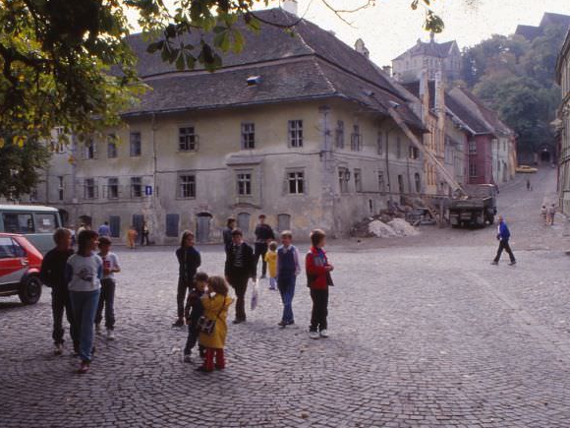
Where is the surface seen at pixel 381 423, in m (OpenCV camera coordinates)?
(0.84, 1.82, 5.61)

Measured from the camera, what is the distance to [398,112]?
1683 inches

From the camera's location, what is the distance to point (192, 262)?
32.9 feet

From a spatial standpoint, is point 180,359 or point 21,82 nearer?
point 180,359

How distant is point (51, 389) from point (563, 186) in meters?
47.0

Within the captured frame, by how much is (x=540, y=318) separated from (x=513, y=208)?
132 ft

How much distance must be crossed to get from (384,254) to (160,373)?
19432 mm

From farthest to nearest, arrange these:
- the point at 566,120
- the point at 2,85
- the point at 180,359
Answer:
1. the point at 566,120
2. the point at 2,85
3. the point at 180,359

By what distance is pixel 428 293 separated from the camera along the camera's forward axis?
13899 mm

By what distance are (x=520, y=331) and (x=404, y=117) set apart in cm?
3479

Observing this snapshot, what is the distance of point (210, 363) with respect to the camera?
7445mm

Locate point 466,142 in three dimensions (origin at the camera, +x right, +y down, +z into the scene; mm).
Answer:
(19548, -7737, 68450)

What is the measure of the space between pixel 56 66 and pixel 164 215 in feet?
98.6

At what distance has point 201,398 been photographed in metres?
6.42

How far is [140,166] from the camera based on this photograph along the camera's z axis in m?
39.5

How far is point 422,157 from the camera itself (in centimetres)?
4871

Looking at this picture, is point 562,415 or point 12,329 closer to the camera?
point 562,415

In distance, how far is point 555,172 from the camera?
77.4 metres

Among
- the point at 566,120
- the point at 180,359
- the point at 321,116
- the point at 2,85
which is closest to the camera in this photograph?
the point at 180,359

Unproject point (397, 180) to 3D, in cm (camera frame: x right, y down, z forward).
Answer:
(772, -230, 4368)

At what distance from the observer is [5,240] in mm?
13047

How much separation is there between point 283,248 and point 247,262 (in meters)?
0.66

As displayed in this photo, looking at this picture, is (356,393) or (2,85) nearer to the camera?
(356,393)
